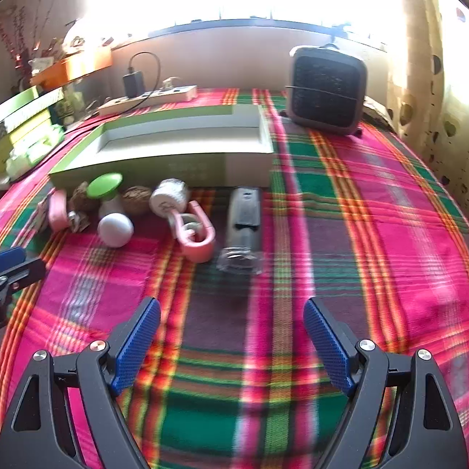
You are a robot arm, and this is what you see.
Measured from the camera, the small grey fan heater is 9 inches away.
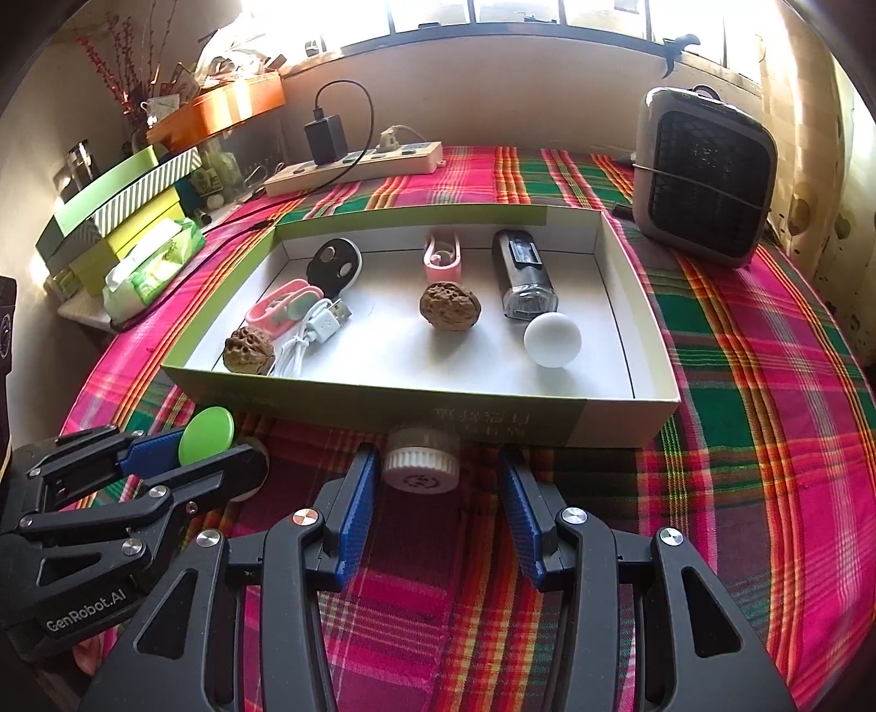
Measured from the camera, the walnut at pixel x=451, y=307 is 6 inches away.
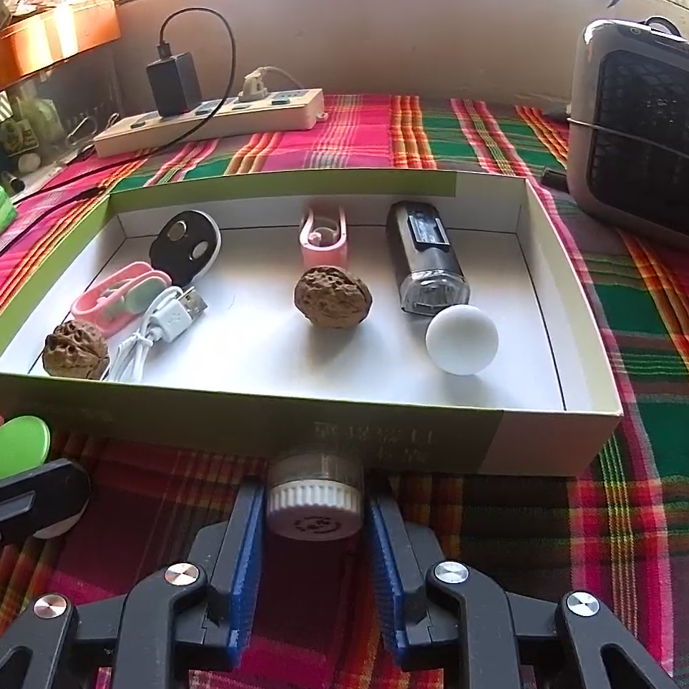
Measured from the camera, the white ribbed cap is 4 inches away.
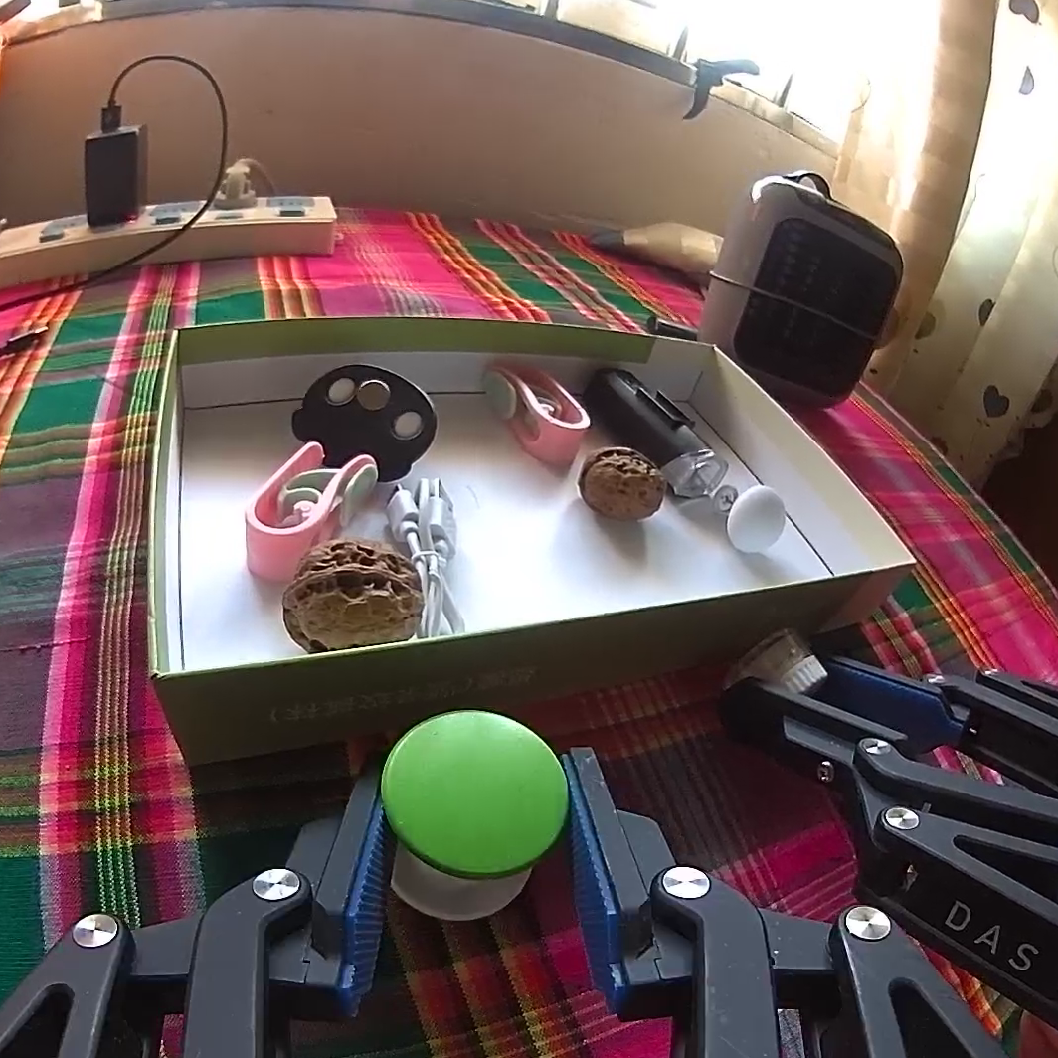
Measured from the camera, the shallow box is 5 inches away.
